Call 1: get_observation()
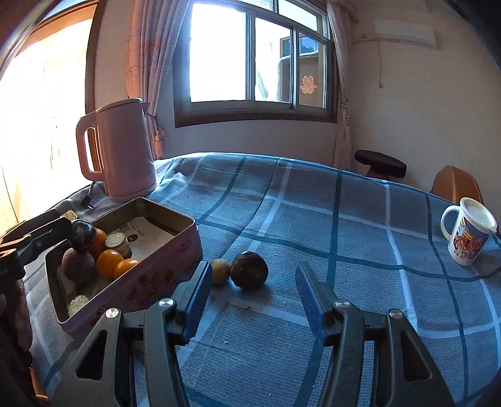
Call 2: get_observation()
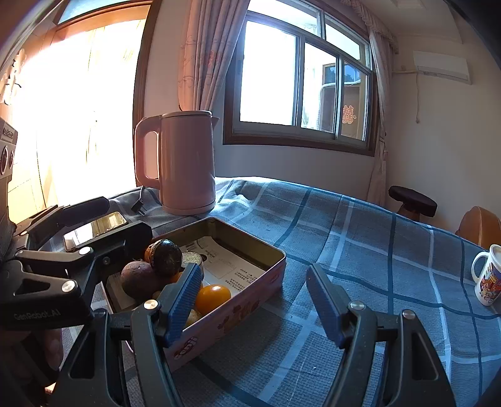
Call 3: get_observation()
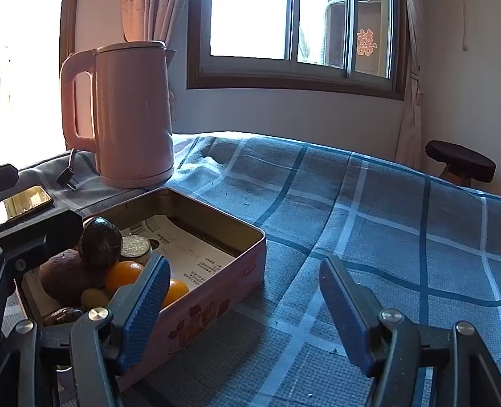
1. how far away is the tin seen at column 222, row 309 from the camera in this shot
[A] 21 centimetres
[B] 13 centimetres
[A]
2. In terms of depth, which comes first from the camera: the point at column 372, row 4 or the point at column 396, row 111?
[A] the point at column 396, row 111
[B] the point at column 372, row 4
[B]
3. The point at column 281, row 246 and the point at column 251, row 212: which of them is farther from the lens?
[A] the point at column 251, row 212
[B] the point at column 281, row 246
[A]
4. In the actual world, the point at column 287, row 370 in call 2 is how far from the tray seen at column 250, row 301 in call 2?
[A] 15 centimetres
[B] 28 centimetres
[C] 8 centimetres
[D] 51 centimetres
[C]
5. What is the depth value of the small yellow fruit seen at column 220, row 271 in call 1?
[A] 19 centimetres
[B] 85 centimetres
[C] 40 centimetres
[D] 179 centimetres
[A]
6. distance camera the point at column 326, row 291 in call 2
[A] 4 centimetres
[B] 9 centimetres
[B]
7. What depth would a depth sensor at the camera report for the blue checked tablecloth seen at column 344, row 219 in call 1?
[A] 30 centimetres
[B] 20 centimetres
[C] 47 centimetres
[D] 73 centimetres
[A]
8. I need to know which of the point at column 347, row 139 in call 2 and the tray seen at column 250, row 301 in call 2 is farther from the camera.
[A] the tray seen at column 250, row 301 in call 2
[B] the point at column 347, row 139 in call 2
[B]
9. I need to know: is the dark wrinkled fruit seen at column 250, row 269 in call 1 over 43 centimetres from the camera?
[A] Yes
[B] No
[B]
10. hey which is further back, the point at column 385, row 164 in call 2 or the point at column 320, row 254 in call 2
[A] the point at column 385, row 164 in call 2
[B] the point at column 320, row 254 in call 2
[A]
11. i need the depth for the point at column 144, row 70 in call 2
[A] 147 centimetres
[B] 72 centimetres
[B]
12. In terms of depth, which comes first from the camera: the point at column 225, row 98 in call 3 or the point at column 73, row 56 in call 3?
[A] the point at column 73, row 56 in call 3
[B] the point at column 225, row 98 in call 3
[A]
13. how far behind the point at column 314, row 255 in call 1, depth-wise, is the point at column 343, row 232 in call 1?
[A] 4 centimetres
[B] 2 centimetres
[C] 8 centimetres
[A]
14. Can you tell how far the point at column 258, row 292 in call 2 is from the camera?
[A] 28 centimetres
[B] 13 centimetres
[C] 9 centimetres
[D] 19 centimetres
[D]
